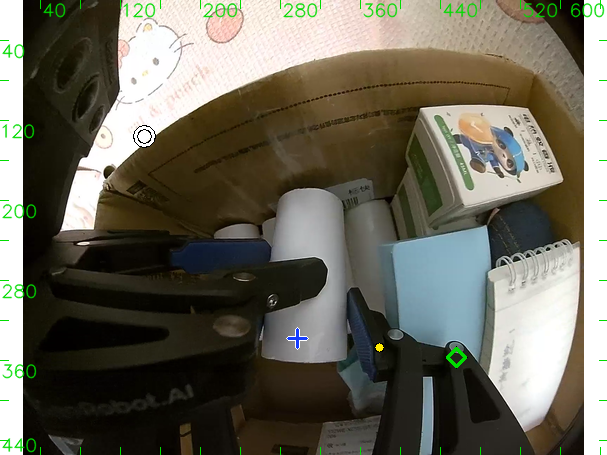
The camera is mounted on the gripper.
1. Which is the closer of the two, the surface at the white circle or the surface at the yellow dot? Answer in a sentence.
The surface at the yellow dot is closest.
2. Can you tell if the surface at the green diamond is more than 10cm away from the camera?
No.
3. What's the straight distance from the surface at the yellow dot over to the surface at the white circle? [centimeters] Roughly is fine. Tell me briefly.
Best guess: 45cm.
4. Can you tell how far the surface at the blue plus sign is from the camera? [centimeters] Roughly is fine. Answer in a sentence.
It's about 9cm away.
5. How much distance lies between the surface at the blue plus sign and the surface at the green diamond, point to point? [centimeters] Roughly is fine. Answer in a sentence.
I get 7cm.
